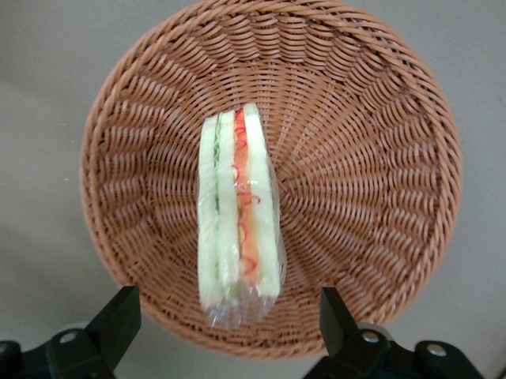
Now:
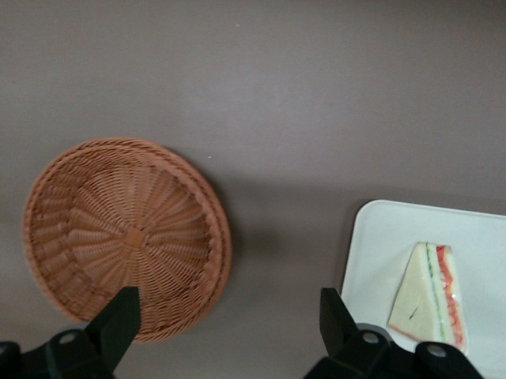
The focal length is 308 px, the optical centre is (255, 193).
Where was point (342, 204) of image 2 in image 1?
out of view
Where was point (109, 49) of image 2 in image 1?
out of view
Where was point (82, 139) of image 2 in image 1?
out of view
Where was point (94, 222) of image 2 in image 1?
hidden
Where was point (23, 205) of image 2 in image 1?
[87, 78]
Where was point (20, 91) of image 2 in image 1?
out of view
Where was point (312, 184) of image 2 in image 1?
out of view
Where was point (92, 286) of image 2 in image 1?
[162, 241]
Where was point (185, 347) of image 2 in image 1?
[263, 362]
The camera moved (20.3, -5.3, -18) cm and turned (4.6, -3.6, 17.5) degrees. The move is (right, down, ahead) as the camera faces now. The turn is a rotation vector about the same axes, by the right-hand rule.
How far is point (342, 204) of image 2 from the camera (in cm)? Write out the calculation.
In image 1: out of view, so can't triangulate
Estimated depth ~ 44.7 cm
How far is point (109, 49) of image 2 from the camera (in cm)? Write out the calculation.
In image 1: out of view, so can't triangulate
Estimated depth ~ 42.7 cm
